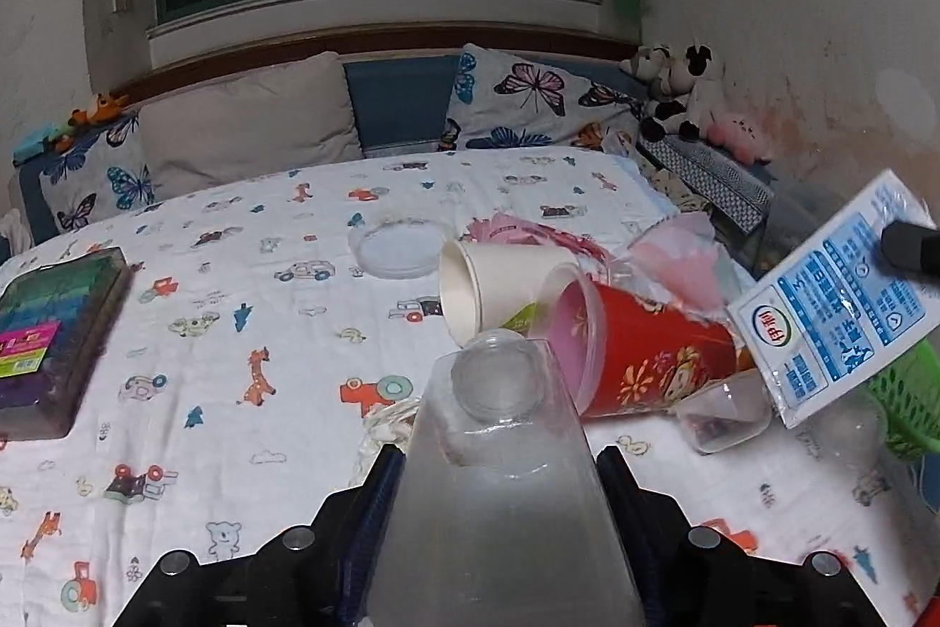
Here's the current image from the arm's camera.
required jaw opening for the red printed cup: 7 centimetres.
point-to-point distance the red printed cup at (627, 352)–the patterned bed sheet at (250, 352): 25 centimetres.
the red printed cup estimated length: 10 centimetres.
